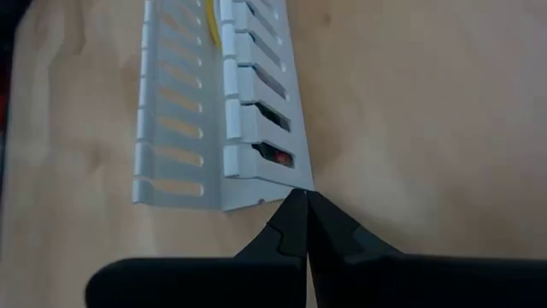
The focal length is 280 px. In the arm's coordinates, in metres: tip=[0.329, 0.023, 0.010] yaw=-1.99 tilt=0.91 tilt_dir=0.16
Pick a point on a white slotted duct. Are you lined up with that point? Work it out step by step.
White slotted duct: pixel (209, 88)
Where the gripper would land if it went straight down: (302, 202)
Error right in the picture ≈ -0.050 m
Error up in the picture ≈ 0.066 m
Picture right, in the arm's axes = (cos(yaw), sin(yaw)) = (cos(-1.99), sin(-1.99)) = (-0.407, -0.913)
Picture up, in the arm's axes = (-sin(yaw), cos(yaw)) = (0.913, -0.407)
Move = error right × picture right + error up × picture up = -0.050 × (-0.407, -0.913) + 0.066 × (0.913, -0.407) = (0.081, 0.019) m
New position = tip + move = (0.329, 0.023) + (0.081, 0.019) = (0.410, 0.042) m
Distance to move = √(0.081² + 0.019²) = 0.083 m
Lined up (within 0.02 m)? 0.083 ≥ 0.02, so no
